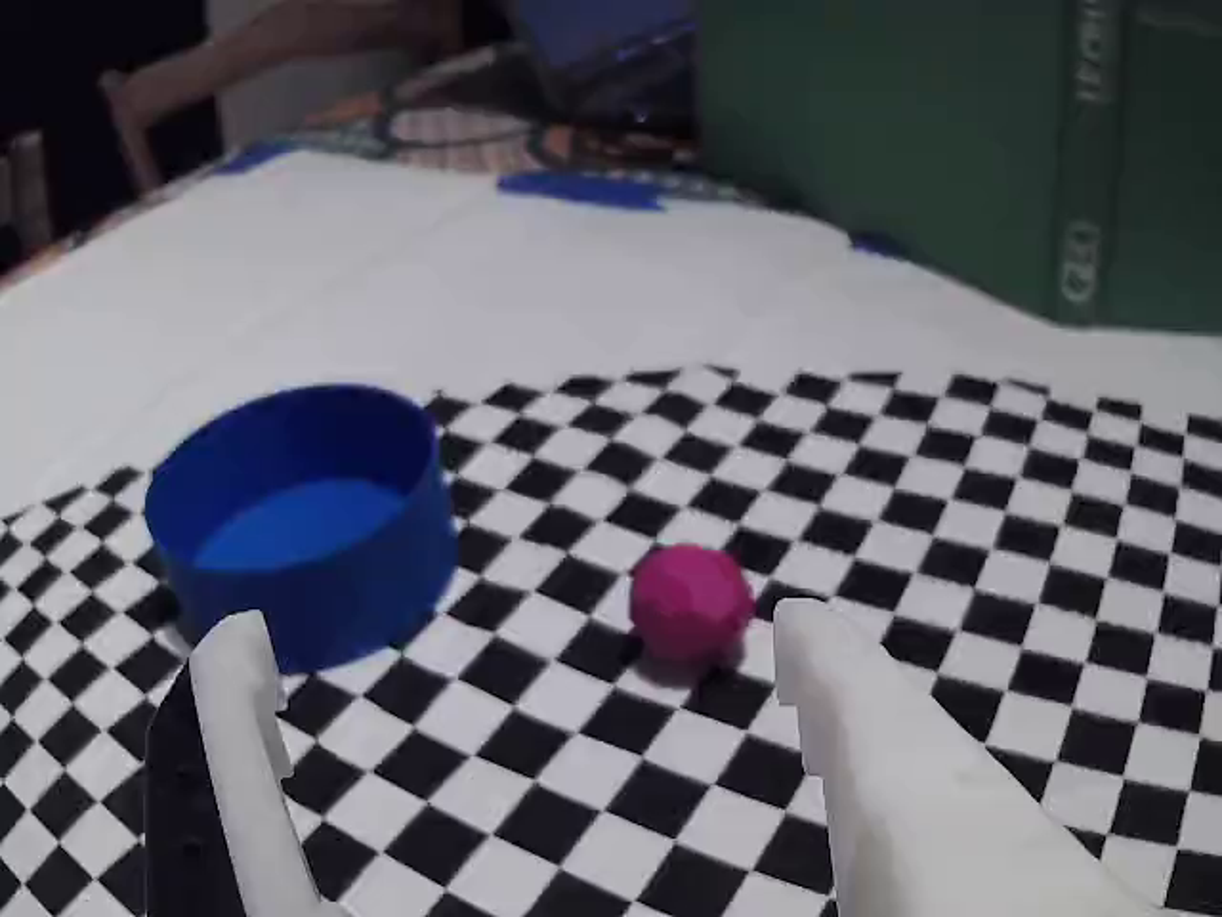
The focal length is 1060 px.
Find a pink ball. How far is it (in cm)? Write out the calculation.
Pixel: (694, 606)
Opposite edges: (631, 603), (753, 603)
Apparent size = 753 − 631 = 122 px
Actual size ≈ 3.3 cm
Distance = focal length × actual size / apparent size = 1060 × 3.3 / 122 = 28.7 cm
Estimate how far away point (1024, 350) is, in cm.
43.0
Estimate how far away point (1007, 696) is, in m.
0.271
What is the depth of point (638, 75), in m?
0.762
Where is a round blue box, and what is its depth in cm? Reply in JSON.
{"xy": [298, 511], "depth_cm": 35.1}
